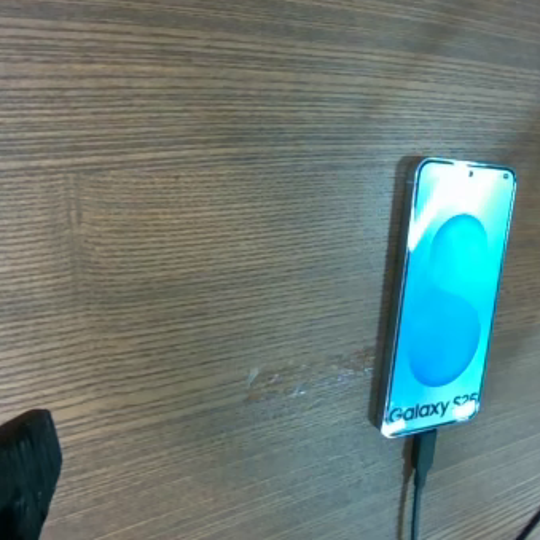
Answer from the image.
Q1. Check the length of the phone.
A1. 14.5 centimetres.

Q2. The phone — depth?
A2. 26.3 centimetres.

